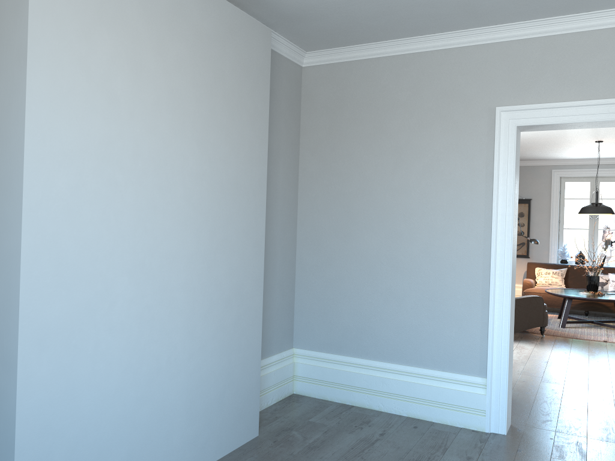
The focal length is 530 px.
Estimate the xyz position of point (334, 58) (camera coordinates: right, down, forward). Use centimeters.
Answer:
(21, -132, 418)

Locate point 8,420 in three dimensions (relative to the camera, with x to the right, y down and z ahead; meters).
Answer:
(-1.11, 0.72, 1.98)

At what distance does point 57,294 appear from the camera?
2.10 meters

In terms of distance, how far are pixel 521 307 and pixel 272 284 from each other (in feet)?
13.3

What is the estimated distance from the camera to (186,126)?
8.95ft

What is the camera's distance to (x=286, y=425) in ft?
11.8

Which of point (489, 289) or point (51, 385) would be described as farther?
point (489, 289)

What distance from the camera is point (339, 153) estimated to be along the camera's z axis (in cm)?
418

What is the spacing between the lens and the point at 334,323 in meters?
4.18

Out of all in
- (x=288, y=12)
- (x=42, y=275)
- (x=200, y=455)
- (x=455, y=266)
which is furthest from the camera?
(x=455, y=266)

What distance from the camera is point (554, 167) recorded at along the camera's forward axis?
1003 centimetres

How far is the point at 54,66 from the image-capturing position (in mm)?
2054

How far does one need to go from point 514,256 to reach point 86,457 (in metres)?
2.85

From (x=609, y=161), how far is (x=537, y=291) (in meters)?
2.82

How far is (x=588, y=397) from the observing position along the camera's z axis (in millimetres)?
4452

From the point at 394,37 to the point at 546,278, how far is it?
6.86 metres

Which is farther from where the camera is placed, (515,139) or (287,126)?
(287,126)

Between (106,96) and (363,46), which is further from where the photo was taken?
(363,46)

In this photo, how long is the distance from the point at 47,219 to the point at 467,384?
288 cm

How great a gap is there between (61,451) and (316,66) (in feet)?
10.7

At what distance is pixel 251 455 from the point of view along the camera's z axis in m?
3.11

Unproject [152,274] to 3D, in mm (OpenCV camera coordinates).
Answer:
(-742, 227, 2544)

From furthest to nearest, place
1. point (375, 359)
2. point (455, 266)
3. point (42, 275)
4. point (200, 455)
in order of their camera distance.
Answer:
point (375, 359) > point (455, 266) > point (200, 455) > point (42, 275)
